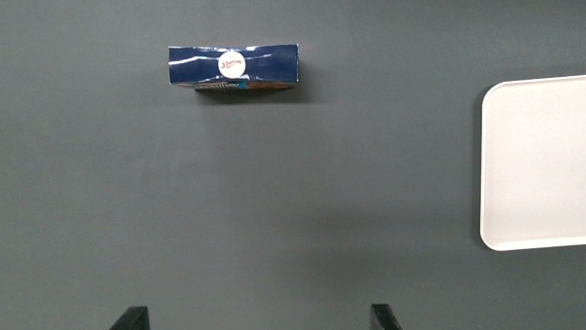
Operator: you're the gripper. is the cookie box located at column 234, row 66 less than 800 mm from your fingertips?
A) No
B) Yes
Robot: B
